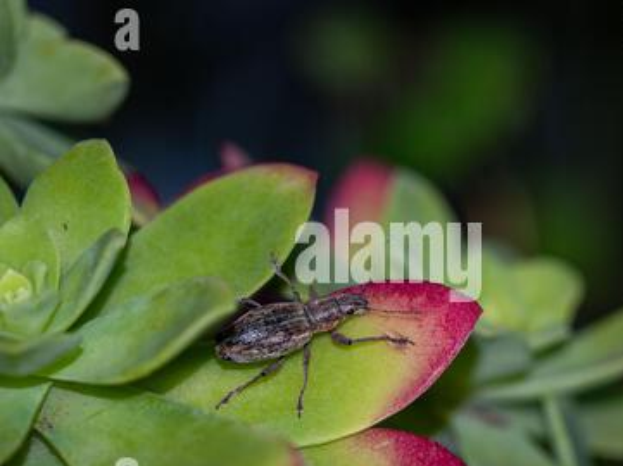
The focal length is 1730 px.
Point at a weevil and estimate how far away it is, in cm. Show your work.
Position in the image: (290, 332)
Opposite edges: (216, 352), (408, 311)
Span in the image = √((408 − 216)² + (352 − 311)²) = 196 px
Actual span ≈ 1.3 cm
Depth = focal length × actual span / span in the image = 1730 × 1.3 / 196 = 11.5 cm
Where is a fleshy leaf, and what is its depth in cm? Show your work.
Position in the image: (337, 366)
Opposite edges: (151, 387), (471, 328)
Span in the image = √((471 − 151)² + (387 − 328)²) = 325 px
Actual span ≈ 2.0 cm
Depth = focal length × actual span / span in the image = 1730 × 2.0 / 325 = 10.6 cm
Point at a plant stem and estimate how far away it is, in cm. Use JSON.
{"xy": [566, 444], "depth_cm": 12.5}
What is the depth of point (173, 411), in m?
0.10
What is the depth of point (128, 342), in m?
0.10
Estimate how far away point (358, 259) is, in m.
0.12
